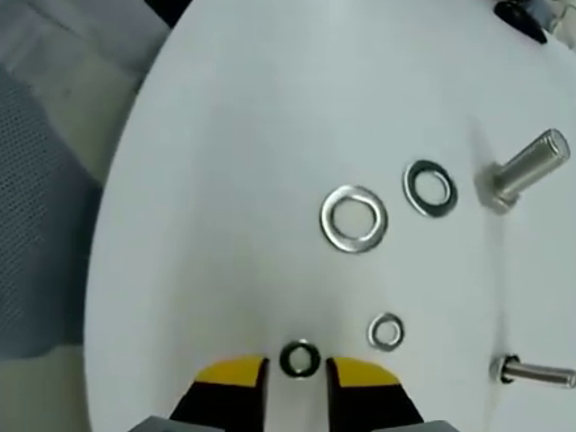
From point <291, 280> to the small washer at <301, 359> it is 3.8 cm.
Relative to the camera, point <287, 51> is deeper than point <517, 193> by 5.9 cm.
From point <206, 125> to point <392, 67> it is 13.8 cm.
The depth of the small washer at <301, 359> is 11.5 cm.
Straight-line distance, point <517, 193> to point <407, 28>: 17.8 cm.
Straight-line distance, point <437, 282> to point <287, 51>: 18.2 cm.
From where the picture was taken, point <291, 280> is about 12.8 cm away.
Comparing point <437, 282> with point <392, 67>, the nearer to the camera is point <437, 282>.
